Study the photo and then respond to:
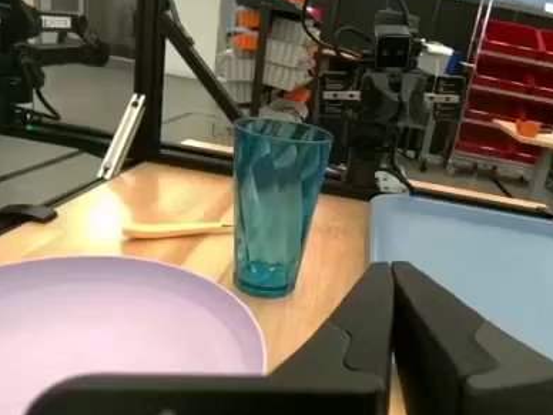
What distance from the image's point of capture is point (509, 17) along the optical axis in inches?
143.55

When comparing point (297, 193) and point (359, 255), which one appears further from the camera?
point (359, 255)

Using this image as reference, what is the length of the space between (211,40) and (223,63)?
8.348 feet

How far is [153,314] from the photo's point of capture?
1.249ft

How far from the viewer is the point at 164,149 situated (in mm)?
774

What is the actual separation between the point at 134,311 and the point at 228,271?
0.350ft

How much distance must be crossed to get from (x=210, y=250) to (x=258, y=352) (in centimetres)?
21.3

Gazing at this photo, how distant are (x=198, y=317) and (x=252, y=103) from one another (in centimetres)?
223.0

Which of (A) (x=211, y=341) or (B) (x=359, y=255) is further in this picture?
(B) (x=359, y=255)

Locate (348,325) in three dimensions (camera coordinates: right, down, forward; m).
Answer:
(0.011, 0.019, 0.073)

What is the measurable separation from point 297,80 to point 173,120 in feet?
5.462

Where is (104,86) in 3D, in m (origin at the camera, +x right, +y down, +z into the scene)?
(-1.400, -1.006, 4.063)

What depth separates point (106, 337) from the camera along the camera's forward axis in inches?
14.10

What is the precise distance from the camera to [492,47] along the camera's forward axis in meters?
3.436

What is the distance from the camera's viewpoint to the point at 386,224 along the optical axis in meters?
0.624

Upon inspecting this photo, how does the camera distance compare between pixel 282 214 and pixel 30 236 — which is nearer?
pixel 282 214

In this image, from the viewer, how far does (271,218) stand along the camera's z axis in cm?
39.7

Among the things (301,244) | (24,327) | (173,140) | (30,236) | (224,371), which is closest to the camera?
(224,371)

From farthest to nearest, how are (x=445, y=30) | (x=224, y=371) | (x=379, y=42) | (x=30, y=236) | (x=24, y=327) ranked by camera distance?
(x=445, y=30) > (x=379, y=42) > (x=30, y=236) > (x=24, y=327) > (x=224, y=371)

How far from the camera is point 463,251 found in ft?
1.863

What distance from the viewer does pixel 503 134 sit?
3.569m

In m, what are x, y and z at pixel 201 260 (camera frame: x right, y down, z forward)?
(-0.073, 0.053, 0.482)

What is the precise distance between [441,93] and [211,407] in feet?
1.925
